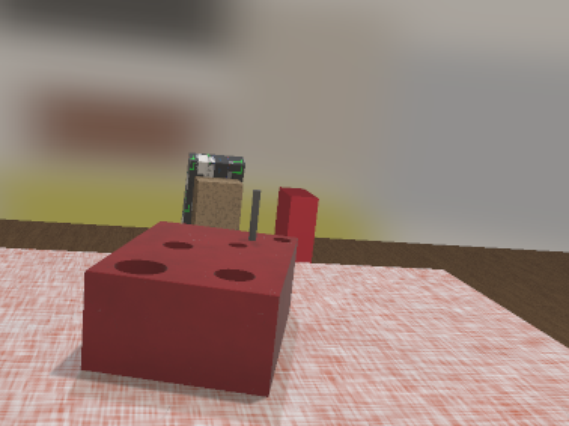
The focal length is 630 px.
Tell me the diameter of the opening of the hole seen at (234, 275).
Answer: 3.1 centimetres
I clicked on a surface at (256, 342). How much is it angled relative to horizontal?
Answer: 90 degrees
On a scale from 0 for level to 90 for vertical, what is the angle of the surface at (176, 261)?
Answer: 0 degrees
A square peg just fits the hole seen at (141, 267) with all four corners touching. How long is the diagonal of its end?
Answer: 3.9 centimetres
